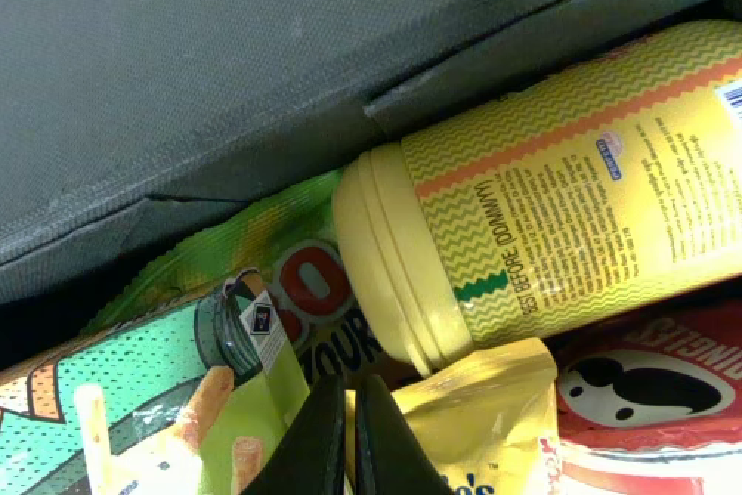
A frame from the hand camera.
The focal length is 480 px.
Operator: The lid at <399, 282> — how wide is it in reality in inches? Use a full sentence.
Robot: A gripper closing on the lid at <399, 282> needs an opening of about 0.7 inches.
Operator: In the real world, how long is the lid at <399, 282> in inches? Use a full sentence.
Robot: Lengthwise, the lid at <399, 282> comes in at around 1.8 inches.
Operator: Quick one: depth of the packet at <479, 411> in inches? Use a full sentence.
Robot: Measured from the camera, the packet at <479, 411> is 3.8 inches away.
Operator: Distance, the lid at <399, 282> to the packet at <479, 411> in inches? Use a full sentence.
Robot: Measured in 3D, the distance from the lid at <399, 282> to the packet at <479, 411> is 1.2 inches.
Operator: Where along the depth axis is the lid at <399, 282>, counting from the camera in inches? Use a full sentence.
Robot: From the lens, the lid at <399, 282> is about 3.7 inches away.
